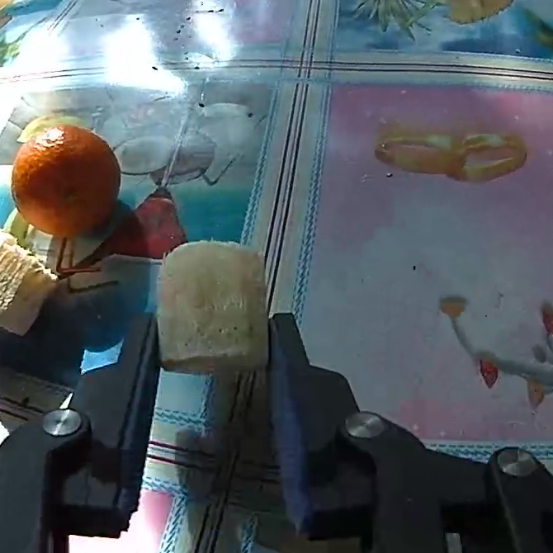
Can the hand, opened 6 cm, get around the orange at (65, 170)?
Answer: yes
